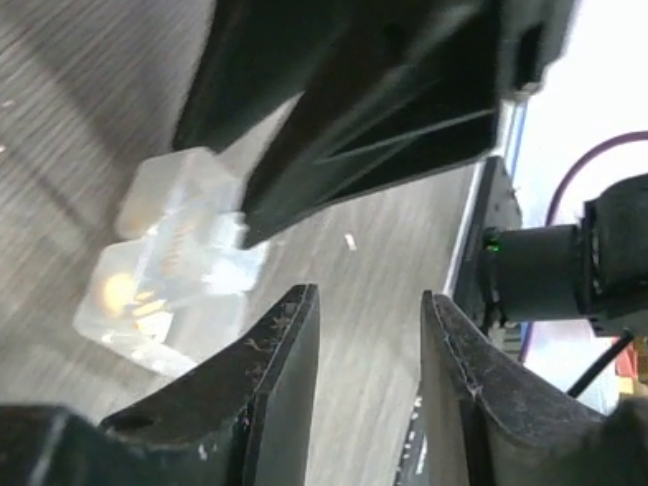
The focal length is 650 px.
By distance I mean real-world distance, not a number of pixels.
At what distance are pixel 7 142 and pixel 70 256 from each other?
1.23 inches

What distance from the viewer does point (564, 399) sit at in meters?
0.083

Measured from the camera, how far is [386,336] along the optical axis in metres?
0.313

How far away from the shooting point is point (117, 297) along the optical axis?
0.163 metres

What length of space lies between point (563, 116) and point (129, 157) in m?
0.594

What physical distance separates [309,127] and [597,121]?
0.607 m

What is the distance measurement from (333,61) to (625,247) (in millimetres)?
273

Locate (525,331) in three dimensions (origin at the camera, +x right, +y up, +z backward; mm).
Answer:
(157, -69, -495)

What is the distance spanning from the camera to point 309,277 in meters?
0.261

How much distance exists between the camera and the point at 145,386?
186mm

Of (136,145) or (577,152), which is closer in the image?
(136,145)

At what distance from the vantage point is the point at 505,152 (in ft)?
1.691

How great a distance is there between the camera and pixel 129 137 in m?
0.190

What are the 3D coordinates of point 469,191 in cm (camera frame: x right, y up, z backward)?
(10.0, 3.5, -43.7)

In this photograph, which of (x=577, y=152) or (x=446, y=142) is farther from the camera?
(x=577, y=152)

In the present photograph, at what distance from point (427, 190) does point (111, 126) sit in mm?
224

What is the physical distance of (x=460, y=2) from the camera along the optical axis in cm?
12.2

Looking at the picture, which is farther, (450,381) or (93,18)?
(93,18)

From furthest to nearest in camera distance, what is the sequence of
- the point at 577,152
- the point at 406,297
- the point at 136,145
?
the point at 577,152, the point at 406,297, the point at 136,145

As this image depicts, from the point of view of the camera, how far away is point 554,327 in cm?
57.0

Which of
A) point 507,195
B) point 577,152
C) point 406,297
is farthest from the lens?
point 577,152

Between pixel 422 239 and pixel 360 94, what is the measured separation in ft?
0.752

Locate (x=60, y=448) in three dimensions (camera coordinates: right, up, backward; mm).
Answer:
(-14, -11, -35)
